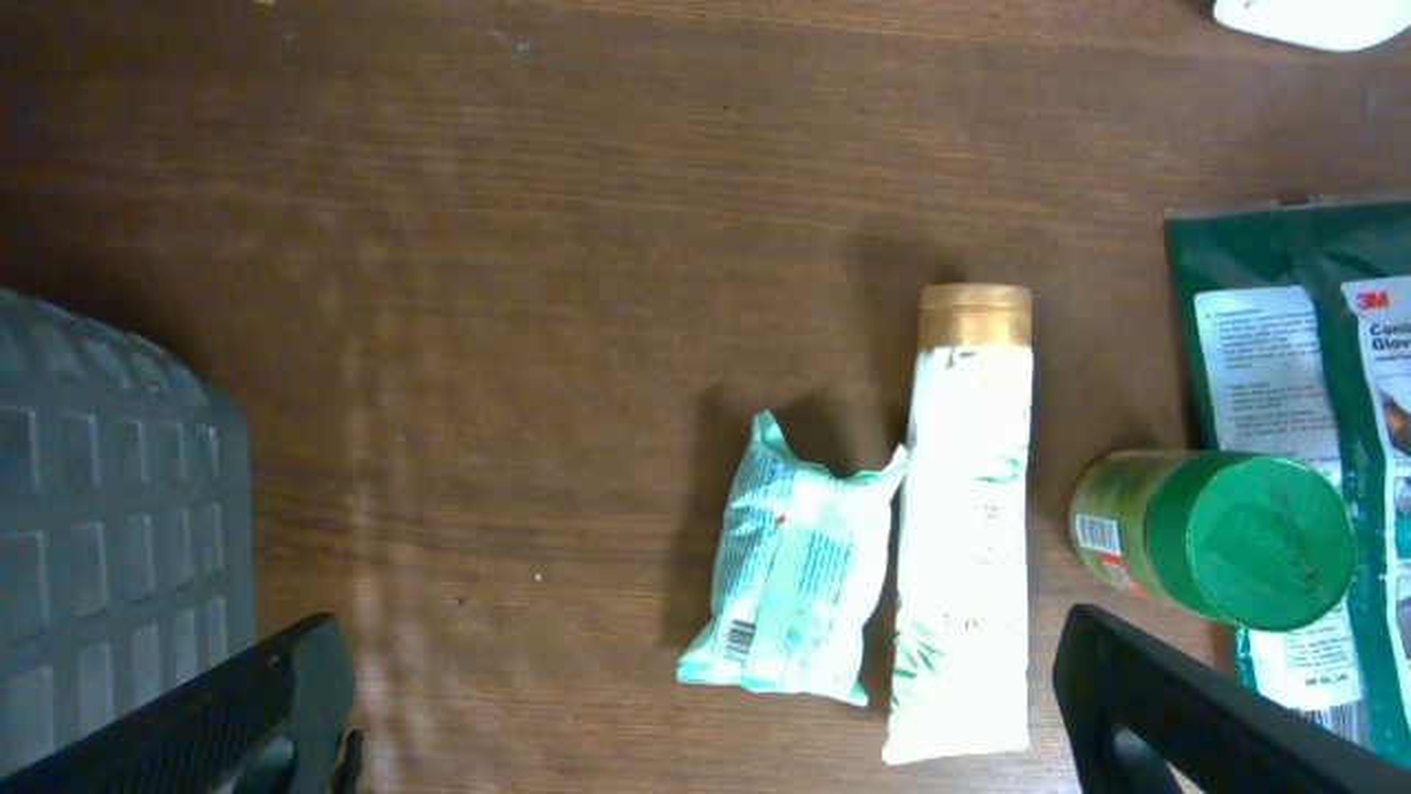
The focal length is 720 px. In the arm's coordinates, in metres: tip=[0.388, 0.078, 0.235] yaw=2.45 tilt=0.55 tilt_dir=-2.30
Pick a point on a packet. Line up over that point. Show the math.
Packet: at (801, 559)
Spot straight below the gripper: (691, 518)
Gap right in the image ≈ 0.048 m
Gap up in the image ≈ -0.014 m
Image right, in the arm's axes = (cos(yaw), sin(yaw)) = (cos(2.45), sin(2.45)) = (-0.770, 0.638)
Image up, in the arm's axes = (-sin(yaw), cos(yaw)) = (-0.638, -0.770)
Move = gap right · image right + gap up · image up = 0.048 · (-0.770, 0.638) + (-0.014) · (-0.638, -0.770) = (-0.028, 0.041) m
Goal = tip + move = (0.388, 0.078) + (-0.028, 0.041) = (0.360, 0.119) m
Distance to move = √((-0.028)² + 0.041²) = 0.050 m
Lined up already (within 0.02 m)? 0.050 ≥ 0.02, so no
